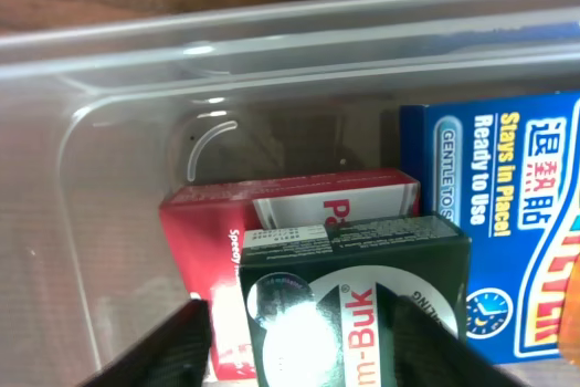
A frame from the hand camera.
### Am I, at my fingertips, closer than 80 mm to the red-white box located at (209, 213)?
Yes.

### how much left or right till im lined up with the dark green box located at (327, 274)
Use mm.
That's 11 mm right.

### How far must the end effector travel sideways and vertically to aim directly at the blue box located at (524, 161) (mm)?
The move is 77 mm right and 29 mm up.

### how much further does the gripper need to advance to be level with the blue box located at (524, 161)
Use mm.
38 mm from the fingertips.

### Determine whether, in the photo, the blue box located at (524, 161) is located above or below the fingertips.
The blue box located at (524, 161) appears above the fingertips in the photo.

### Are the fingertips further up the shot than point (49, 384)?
Yes.

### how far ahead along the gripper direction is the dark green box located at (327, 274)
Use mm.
Approx. 6 mm.

